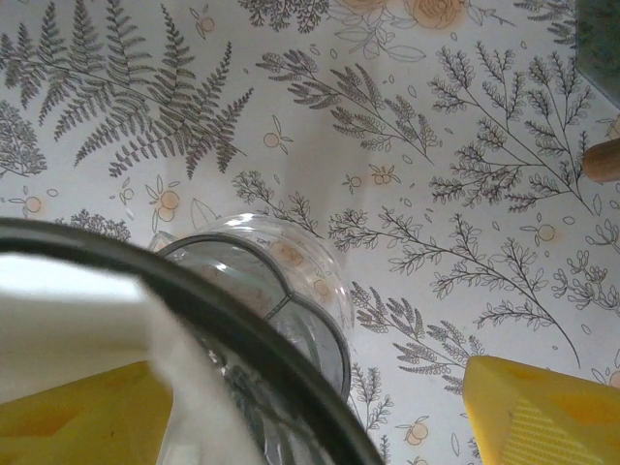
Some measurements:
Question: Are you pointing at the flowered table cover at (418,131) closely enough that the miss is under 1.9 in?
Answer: nope

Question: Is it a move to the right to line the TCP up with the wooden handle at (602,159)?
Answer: yep

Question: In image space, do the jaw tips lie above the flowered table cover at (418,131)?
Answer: nope

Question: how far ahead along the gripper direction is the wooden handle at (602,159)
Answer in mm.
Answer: ~104 mm

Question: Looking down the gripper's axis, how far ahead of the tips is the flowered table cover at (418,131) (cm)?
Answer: ~14.1 cm

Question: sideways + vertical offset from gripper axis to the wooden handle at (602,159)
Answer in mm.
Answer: 136 mm to the right; 28 mm up

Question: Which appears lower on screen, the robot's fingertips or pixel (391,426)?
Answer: pixel (391,426)

